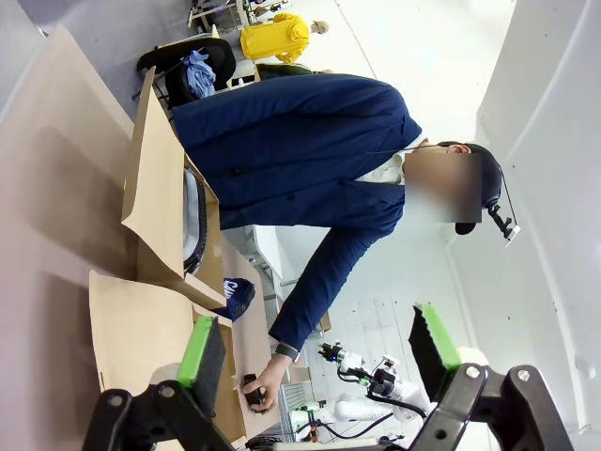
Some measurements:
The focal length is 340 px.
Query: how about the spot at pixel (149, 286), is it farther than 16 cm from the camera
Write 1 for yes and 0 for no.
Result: 1
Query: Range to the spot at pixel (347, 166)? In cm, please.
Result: About 80 cm from the camera.
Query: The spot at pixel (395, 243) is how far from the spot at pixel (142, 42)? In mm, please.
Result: roughly 3483 mm
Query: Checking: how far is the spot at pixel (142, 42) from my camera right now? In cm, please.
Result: 215 cm from the camera.
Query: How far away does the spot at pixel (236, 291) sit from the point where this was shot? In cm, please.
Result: Around 88 cm.
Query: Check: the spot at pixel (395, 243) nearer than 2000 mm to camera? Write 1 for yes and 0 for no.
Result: 0
